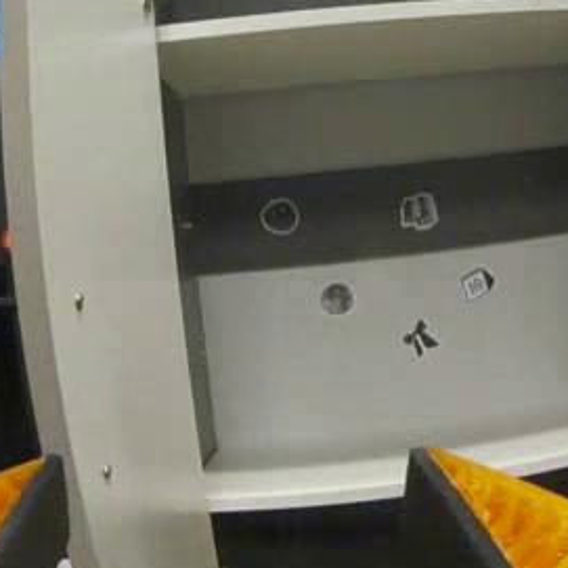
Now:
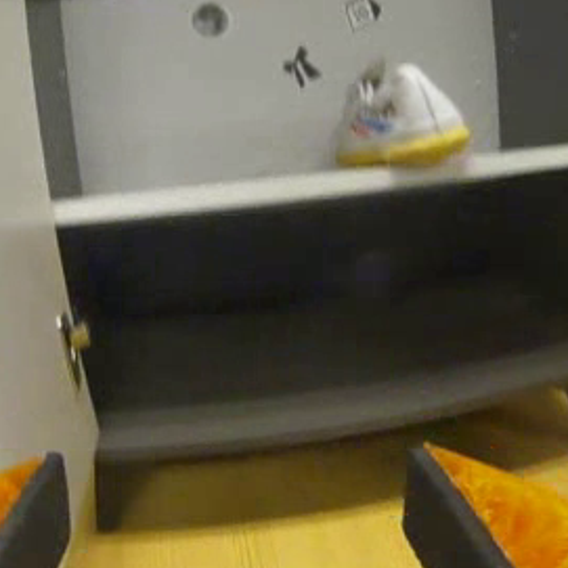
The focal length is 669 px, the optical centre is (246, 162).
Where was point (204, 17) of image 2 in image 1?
[331, 296]
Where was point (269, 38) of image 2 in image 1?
[390, 314]
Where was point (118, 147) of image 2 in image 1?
[254, 423]
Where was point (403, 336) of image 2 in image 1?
hidden
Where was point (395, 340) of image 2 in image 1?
out of view
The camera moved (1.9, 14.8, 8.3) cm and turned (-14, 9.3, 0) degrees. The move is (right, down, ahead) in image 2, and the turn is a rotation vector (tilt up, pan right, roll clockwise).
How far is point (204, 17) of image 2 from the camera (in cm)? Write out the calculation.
Match in image 1: (331, 296)
Lens distortion: too large to triangulate
Depth ≈ 65.7 cm
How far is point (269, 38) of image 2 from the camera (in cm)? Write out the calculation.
Match in image 1: (390, 314)
Lens distortion: too large to triangulate
Depth ≈ 67.4 cm
